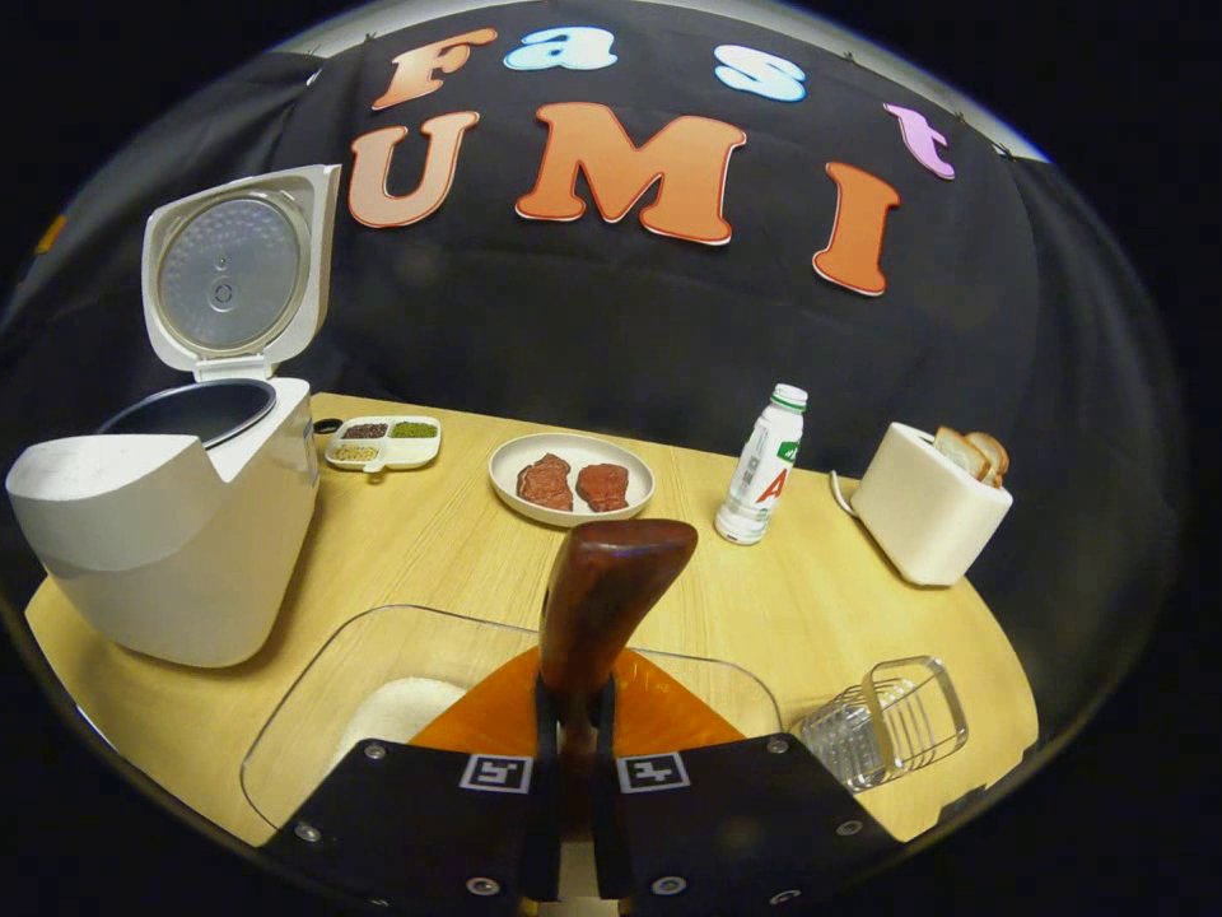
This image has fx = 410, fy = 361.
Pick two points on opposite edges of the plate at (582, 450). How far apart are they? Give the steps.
Actual size: about 20.9 cm
Opposite edges: (490, 480), (653, 480)
Size in pixels = 653 - 490 = 163 px
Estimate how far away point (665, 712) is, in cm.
8.8
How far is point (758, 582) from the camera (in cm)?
37.7
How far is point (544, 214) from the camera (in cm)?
58.4
